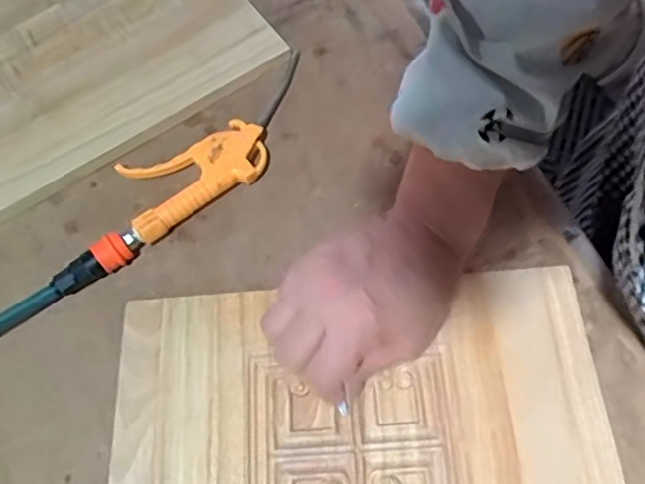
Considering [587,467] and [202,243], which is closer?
[587,467]

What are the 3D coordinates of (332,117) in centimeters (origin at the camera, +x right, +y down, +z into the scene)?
(0.9, -10.9, 51.7)

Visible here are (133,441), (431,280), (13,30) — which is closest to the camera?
(431,280)

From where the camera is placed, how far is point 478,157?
329 mm

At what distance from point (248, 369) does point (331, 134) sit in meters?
0.214

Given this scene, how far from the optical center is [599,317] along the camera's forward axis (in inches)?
16.56

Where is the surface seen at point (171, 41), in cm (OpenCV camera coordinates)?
(-14.0, -18.6, 54.7)

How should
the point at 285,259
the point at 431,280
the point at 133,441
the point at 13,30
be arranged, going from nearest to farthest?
the point at 431,280, the point at 133,441, the point at 285,259, the point at 13,30

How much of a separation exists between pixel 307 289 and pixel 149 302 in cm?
14.5

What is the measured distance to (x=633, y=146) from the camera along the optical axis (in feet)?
1.468

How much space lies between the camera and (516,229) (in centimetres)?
46.0

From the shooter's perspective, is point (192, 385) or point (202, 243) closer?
point (192, 385)

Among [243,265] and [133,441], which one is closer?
[133,441]

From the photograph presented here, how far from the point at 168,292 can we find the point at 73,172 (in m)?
0.140

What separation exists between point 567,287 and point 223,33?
366mm

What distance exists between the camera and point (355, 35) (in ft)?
1.813

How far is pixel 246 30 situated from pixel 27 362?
0.337 metres

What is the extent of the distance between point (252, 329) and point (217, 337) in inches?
1.02

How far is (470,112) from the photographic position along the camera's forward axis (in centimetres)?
31.9

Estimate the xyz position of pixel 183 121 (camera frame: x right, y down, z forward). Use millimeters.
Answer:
(-123, -106, 520)

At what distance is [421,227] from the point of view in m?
0.360

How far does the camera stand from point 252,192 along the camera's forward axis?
1.613ft

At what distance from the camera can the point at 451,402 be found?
39.2cm
